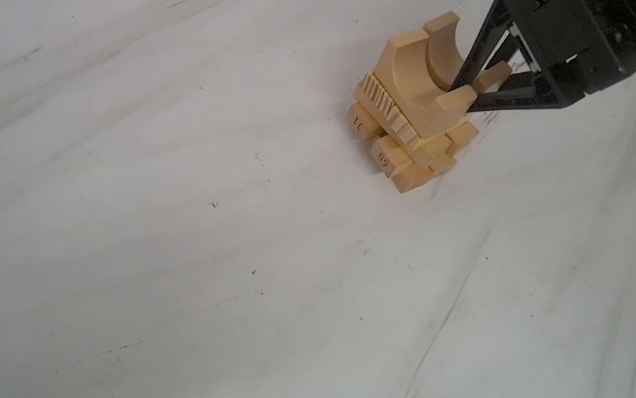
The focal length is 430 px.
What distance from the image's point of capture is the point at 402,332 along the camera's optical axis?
0.929 feet

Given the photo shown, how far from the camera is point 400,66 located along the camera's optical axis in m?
0.285

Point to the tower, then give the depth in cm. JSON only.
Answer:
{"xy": [410, 110], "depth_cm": 28.5}

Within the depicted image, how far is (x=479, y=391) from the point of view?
27.8 centimetres

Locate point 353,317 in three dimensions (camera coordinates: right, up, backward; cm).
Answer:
(2.2, -7.1, -28.0)

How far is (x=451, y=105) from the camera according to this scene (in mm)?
266

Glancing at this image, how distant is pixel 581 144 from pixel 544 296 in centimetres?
16.1

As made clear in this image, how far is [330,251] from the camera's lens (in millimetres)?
297

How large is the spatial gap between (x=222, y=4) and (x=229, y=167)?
164mm

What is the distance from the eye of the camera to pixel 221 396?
239 millimetres

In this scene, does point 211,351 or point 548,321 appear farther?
point 548,321

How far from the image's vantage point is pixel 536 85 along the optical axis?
0.240m

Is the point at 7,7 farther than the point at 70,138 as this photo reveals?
Yes

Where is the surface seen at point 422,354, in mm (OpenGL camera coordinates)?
(65, -93, -280)

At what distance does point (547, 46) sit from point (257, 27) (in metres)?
0.242

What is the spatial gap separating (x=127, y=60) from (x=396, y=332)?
0.275 meters

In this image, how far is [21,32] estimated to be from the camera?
31.7 cm

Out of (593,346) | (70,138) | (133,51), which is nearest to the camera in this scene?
(70,138)
